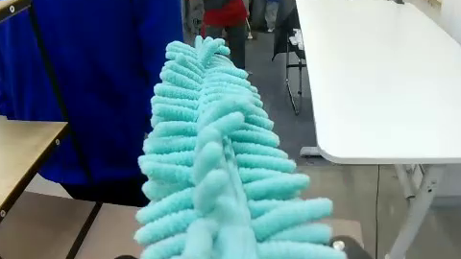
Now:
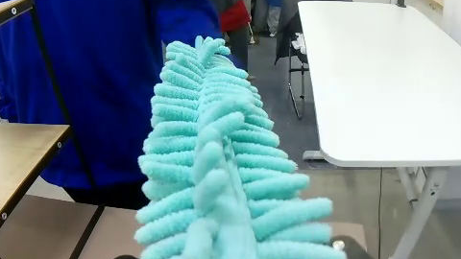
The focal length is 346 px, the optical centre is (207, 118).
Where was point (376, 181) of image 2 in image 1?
[373, 178]
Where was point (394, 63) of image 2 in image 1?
[392, 60]
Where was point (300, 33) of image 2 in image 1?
[297, 29]
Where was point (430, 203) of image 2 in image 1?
[428, 200]
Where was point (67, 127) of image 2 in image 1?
[65, 124]
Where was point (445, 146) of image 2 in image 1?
[442, 143]
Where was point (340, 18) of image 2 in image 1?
[338, 15]
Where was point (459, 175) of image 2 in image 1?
[456, 171]
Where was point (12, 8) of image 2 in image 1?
[11, 6]
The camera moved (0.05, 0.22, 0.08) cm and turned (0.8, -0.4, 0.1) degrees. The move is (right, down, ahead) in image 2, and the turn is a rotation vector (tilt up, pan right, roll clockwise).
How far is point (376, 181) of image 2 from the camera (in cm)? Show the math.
In image 1: (373, 178)
Lens distortion: too large to triangulate
Depth ≈ 163.2 cm
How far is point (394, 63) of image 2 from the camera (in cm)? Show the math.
In image 1: (392, 60)
Lens distortion: too large to triangulate
Depth ≈ 88.7 cm
